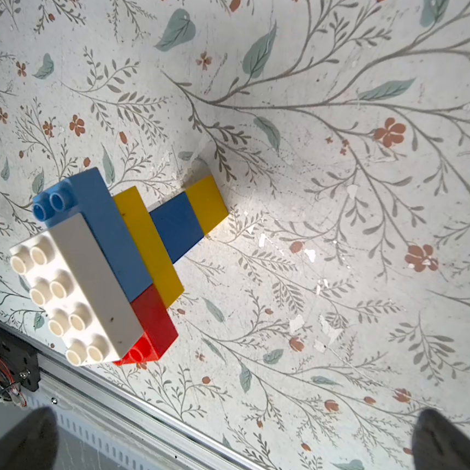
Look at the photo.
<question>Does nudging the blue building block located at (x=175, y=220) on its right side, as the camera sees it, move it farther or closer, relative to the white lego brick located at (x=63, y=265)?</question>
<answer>closer</answer>
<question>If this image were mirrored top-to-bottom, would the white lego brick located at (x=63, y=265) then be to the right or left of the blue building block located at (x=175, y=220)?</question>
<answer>left</answer>
